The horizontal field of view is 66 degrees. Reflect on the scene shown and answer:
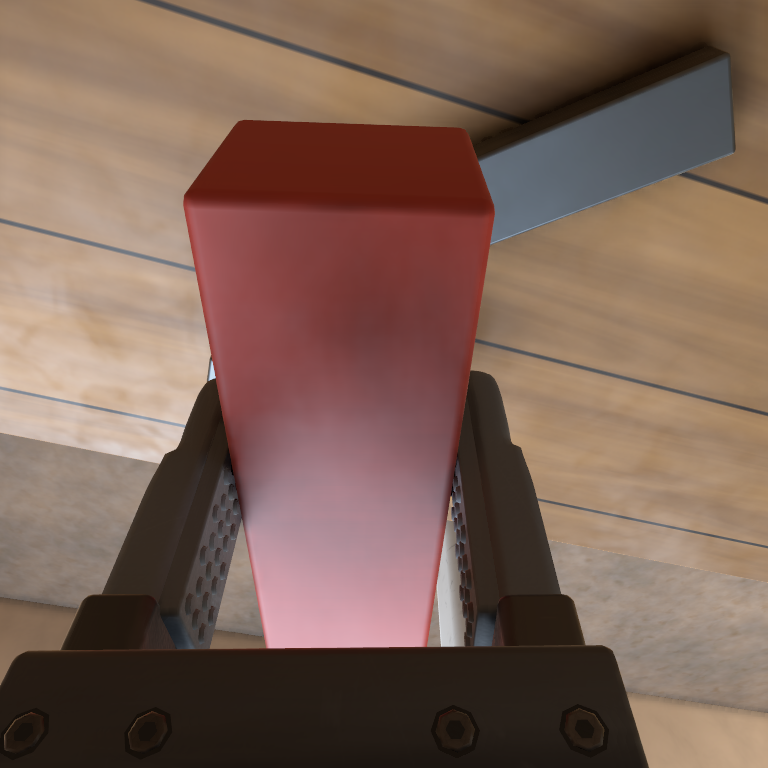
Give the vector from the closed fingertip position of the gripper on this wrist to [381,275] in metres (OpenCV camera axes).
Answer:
(0.007, -0.019, -0.051)

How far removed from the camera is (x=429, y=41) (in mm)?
230

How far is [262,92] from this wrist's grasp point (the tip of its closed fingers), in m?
0.172

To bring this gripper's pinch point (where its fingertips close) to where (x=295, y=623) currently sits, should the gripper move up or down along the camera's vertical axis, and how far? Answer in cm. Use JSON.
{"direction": "down", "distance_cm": 5.1}

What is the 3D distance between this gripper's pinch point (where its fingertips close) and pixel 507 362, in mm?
212

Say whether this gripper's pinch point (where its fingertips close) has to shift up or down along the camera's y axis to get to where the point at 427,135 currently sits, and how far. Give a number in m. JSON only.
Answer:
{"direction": "up", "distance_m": 0.044}

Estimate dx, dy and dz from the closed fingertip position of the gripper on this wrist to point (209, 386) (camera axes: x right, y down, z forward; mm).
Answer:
(-29, -4, -8)

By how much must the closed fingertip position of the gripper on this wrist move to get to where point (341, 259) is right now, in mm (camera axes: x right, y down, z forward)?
(2, -21, -52)

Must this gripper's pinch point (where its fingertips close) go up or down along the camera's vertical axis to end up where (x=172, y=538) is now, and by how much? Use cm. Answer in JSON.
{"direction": "down", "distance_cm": 2.0}

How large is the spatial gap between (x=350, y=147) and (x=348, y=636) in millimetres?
108

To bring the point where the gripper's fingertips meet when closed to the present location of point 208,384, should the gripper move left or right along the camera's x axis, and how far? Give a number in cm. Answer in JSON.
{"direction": "left", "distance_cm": 2.9}

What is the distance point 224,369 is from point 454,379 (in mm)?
35

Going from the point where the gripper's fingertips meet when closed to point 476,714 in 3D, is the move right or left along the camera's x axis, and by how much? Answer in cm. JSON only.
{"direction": "right", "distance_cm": 1.7}

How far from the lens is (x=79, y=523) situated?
65.45 inches

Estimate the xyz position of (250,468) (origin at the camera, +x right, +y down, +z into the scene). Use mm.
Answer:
(-23, 15, 103)

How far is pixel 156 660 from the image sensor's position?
6.6cm

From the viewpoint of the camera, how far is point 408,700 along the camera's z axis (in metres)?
0.062

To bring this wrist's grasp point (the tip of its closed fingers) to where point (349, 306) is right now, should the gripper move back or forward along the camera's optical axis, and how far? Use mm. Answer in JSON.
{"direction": "back", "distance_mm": 48}

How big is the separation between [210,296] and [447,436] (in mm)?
44

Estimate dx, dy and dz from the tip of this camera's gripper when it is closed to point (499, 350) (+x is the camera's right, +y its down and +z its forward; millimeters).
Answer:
(71, -22, 192)
